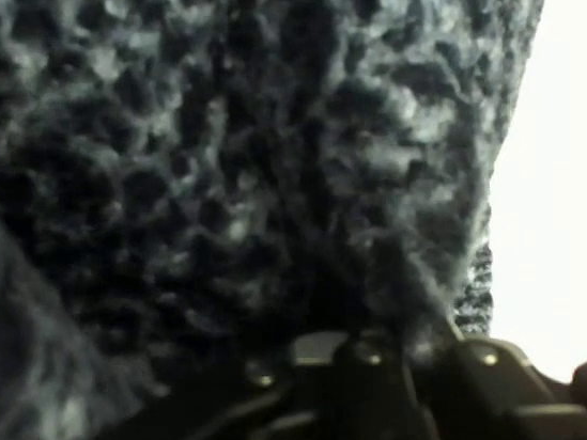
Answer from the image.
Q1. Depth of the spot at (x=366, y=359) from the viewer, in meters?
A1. The depth is 0.126 meters.

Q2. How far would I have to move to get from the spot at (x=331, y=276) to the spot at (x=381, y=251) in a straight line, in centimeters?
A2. About 1.1 centimeters, straight-line.

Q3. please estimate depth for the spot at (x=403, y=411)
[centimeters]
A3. Around 10.6 centimeters.

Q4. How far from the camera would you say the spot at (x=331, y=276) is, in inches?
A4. About 5.6 inches from the camera.

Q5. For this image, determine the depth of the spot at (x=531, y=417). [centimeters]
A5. I'd estimate 10.5 centimeters.

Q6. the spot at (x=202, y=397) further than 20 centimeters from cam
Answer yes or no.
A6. no

